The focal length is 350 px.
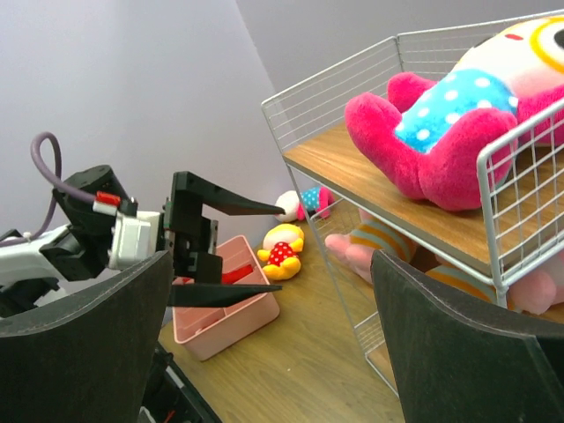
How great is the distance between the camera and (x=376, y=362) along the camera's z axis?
23.56 inches

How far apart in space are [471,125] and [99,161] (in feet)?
2.790

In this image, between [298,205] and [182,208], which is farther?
[298,205]

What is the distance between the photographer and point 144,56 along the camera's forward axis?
0.853 m

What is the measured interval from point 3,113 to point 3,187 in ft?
0.499

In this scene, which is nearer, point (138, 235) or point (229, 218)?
point (138, 235)

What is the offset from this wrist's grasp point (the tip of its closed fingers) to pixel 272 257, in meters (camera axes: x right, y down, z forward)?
(-0.024, 0.095, 0.744)

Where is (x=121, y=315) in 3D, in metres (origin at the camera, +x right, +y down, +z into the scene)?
(-0.048, 0.030, 0.102)

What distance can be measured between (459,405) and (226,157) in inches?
39.55

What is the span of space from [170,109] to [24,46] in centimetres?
32.0

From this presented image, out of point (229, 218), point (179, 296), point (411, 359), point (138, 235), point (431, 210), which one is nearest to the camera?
point (411, 359)

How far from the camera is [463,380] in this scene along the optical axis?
0.073m

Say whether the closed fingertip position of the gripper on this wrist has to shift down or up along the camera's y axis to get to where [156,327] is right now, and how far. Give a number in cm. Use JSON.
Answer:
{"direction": "down", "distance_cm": 2.3}

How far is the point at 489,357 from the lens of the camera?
0.208 ft

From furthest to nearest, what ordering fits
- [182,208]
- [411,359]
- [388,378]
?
1. [388,378]
2. [182,208]
3. [411,359]

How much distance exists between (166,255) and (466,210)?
0.182 m

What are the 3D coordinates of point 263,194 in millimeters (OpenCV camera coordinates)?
(-67, -63, 1142)

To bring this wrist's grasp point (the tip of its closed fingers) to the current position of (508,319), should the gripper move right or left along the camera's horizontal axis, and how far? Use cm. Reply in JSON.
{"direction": "right", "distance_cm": 5.4}

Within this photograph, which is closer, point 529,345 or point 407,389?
point 529,345

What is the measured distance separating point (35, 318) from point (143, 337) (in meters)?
0.042

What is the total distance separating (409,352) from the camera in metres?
0.105

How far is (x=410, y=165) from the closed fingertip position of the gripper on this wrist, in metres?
0.123

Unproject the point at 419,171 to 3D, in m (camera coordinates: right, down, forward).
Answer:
(0.084, -0.026, 0.215)

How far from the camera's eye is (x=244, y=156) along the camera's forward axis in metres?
1.074

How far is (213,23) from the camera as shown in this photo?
0.953 meters

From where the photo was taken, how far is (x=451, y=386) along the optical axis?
0.257 feet

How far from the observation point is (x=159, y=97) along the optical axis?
2.917 ft
